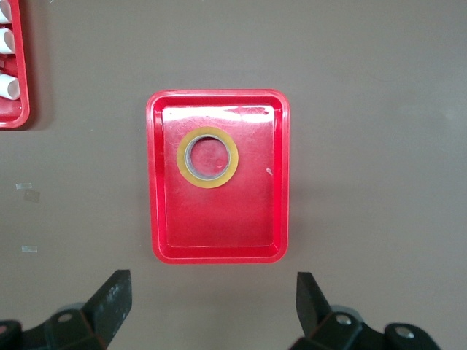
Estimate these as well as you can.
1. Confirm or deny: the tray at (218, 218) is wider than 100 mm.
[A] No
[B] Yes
B
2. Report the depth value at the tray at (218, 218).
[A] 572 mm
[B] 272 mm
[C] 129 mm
A
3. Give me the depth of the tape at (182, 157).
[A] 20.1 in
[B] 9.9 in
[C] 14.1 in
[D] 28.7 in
A
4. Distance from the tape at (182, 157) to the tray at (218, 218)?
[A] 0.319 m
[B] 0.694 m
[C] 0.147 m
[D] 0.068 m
C
